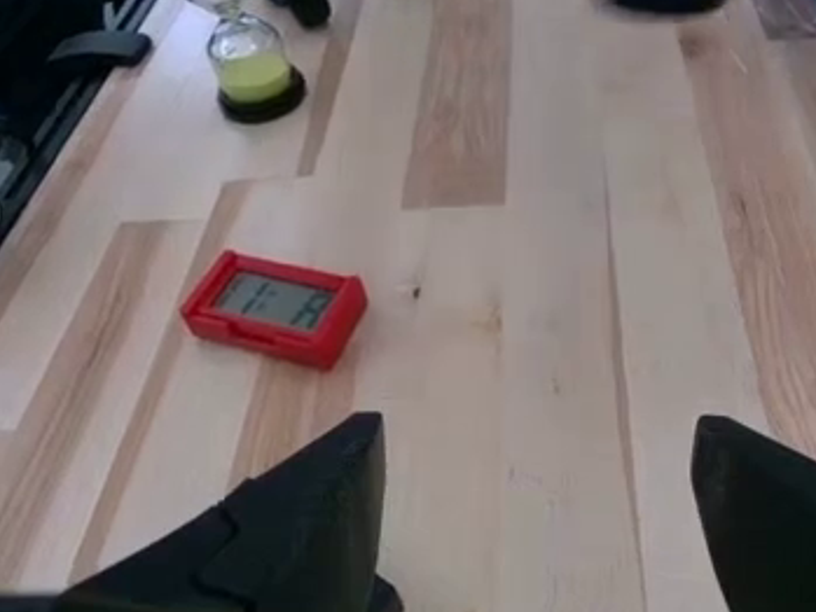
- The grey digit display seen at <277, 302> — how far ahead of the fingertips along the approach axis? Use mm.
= 178
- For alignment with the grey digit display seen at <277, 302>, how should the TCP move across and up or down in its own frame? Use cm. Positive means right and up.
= -8.4, -4.0
